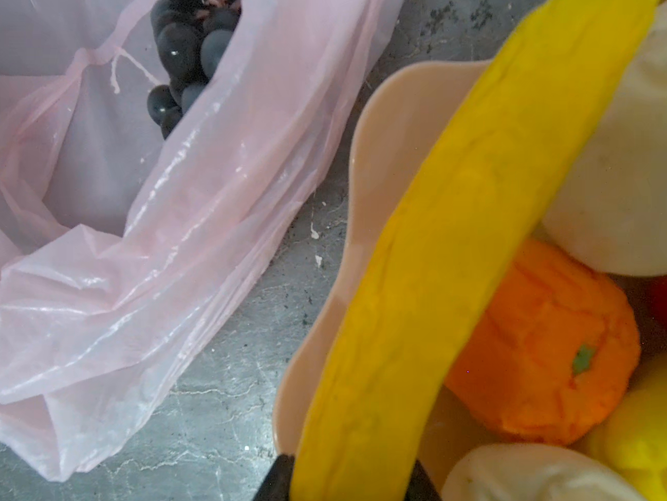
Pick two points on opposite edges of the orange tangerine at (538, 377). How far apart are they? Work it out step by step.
Actual size ≈ 5.4 cm
Endpoints: (506, 434), (599, 273)
Apparent size = √((599 − 506)² + (434 − 273)²) = 186 px
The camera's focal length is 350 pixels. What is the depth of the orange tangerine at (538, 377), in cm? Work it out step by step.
Distance from the camera = focal length × actual size / apparent size = 350 × 5.4 / 186 = 10.2 cm
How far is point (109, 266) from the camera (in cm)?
11.8
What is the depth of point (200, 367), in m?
0.183
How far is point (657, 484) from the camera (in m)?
0.102
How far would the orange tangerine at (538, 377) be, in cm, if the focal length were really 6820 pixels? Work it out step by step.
Distance from the camera = focal length × actual size / apparent size = 6820 × 5.4 / 186 = 198.0 cm
